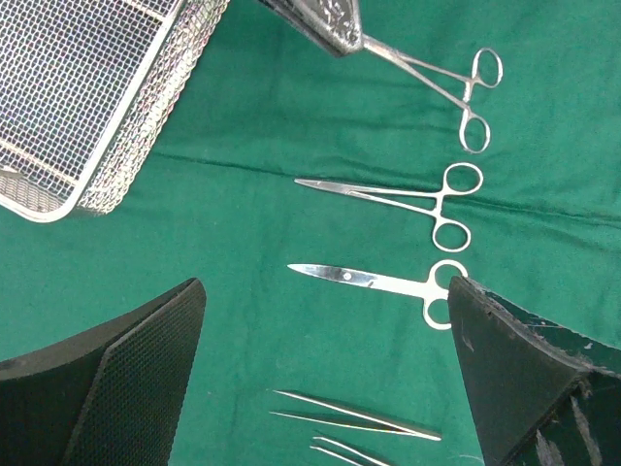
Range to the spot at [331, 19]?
About 21.8 cm.
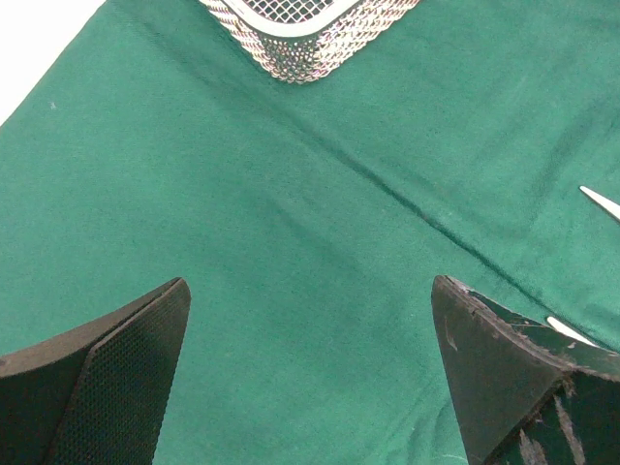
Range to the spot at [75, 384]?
About 7.6 cm.
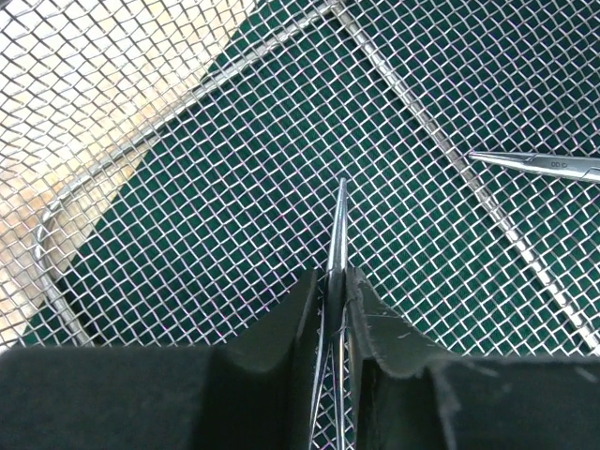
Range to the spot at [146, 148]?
About 16.4 cm.
